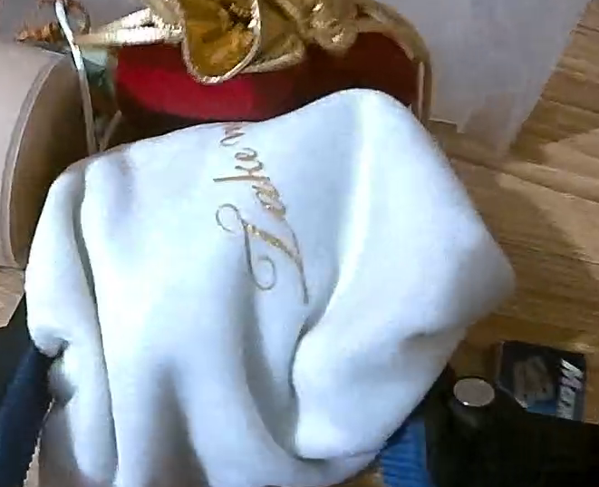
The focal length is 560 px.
How far into the scene is the surface at <278, 102>, counting from the camera, in centimeters?
9.8 centimetres.
Which one is deeper in the image, the surface at <332, 6> or the surface at <67, 141>?
The surface at <67, 141>.
Under 20 centimetres from the camera, the surface at <165, 305>? (Y/N)
Y.
The surface at <86, 102> is how far from the camera, in centimeters?
11.4 centimetres.
I'd like to know the distance between the surface at <278, 102> and the surface at <597, 59>. Measure in centimeters.
17.6 centimetres.
From where the camera sits, does the surface at <414, 2> lie nearer than the surface at <597, 59>? (Y/N)
Y.
How far is the surface at <67, 141> located from the surface at <165, 305>, in centimeters?
5.9 centimetres.
Please give distance of the surface at <414, 2> from the surface at <86, 102>. Measure in centimeters.
8.5 centimetres.
